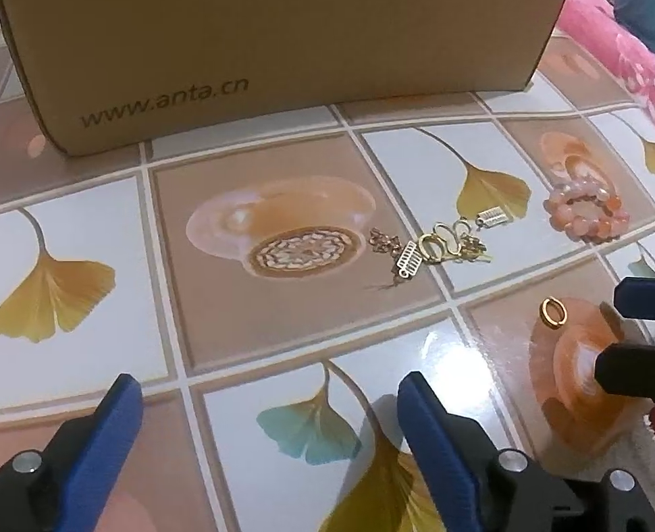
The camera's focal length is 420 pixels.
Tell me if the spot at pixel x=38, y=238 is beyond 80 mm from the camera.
yes

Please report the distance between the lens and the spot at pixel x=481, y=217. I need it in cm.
17.6

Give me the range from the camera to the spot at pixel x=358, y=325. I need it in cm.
13.9

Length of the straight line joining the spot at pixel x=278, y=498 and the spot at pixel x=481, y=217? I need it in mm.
140

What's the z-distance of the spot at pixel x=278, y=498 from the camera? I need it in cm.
10.4

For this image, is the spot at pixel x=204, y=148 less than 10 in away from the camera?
yes

